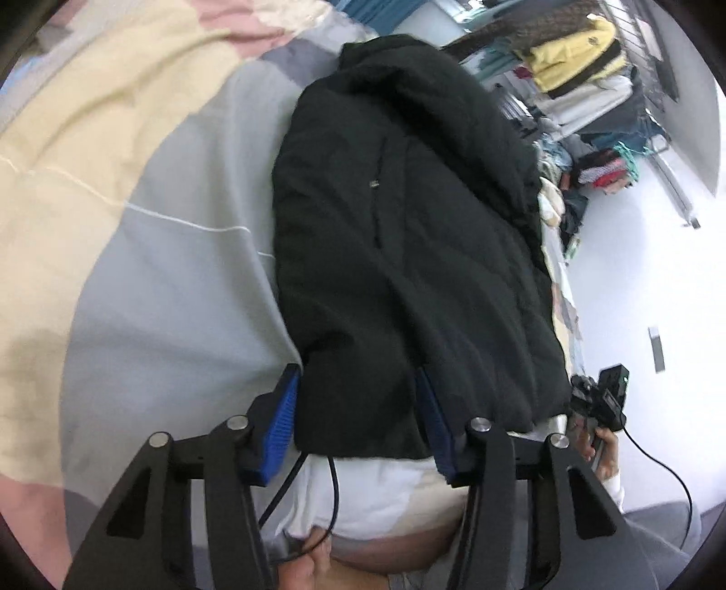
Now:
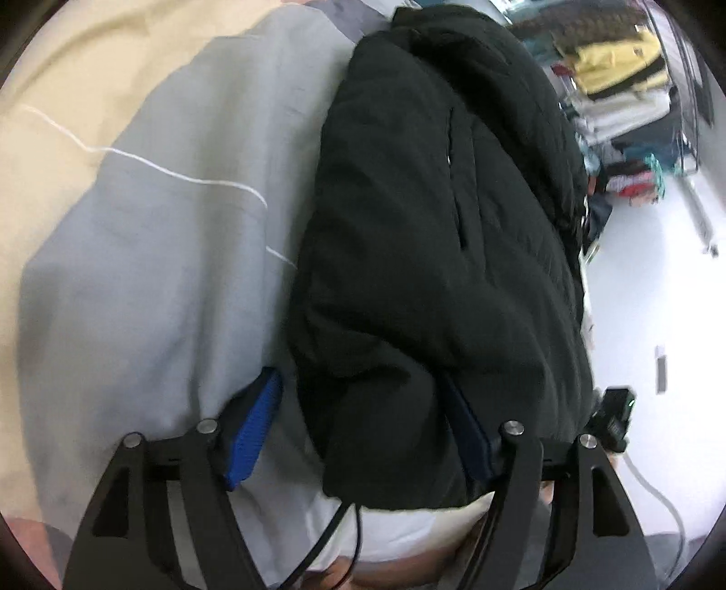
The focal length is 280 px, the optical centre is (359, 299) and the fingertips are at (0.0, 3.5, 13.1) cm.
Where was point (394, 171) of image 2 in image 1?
[321, 202]
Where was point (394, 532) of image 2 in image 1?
[370, 499]
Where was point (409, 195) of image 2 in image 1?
[332, 218]
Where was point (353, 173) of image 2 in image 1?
[291, 207]
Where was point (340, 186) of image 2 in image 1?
[283, 219]
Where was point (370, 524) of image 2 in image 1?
[346, 490]
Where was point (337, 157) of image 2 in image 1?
[281, 196]
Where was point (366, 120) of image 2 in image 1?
[300, 164]
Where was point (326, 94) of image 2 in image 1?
[279, 143]
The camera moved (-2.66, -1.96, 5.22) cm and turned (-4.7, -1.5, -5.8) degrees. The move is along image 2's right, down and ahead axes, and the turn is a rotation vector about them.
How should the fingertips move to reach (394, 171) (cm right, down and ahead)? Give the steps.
Same point in image 1: (321, 202)
Lens distortion: too large to triangulate
Estimated depth: about 11.4 cm
Right of the camera: about 1.5 cm
Down from the camera: about -5.6 cm
From the fingertips = (right, down, depth) - fingertips = (1.5, -5.6, 11.4) - (0.0, 3.5, 13.1) = (1.5, -9.1, -1.7) cm
Between the fingers? no
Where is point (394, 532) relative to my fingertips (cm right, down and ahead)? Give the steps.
Same point in image 1: (370, 499)
Lens distortion: too large to triangulate
Estimated depth: about 13.0 cm
Right of the camera: about 2.2 cm
Down from the camera: about 14.8 cm
From the fingertips = (right, down, depth) - fingertips = (2.2, 14.8, 13.0) - (0.0, 3.5, 13.1) = (2.2, 11.3, -0.1) cm
Between the fingers? no
